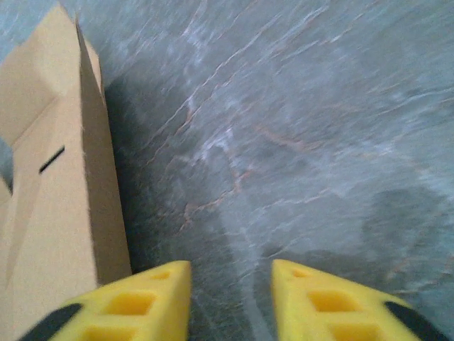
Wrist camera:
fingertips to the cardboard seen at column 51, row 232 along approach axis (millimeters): 85
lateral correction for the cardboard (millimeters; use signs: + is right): -125
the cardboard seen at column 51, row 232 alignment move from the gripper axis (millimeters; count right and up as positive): -125, -52
